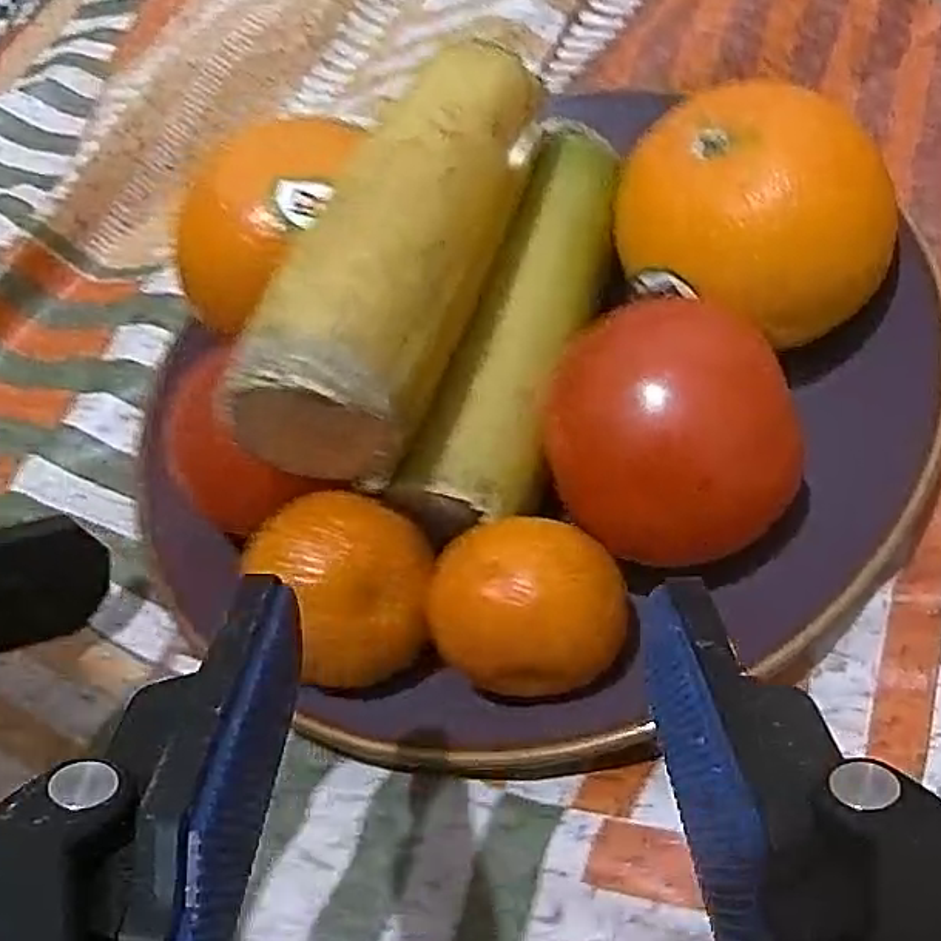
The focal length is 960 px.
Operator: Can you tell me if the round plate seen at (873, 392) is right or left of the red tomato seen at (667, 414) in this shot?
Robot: right
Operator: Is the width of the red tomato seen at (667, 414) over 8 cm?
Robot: no
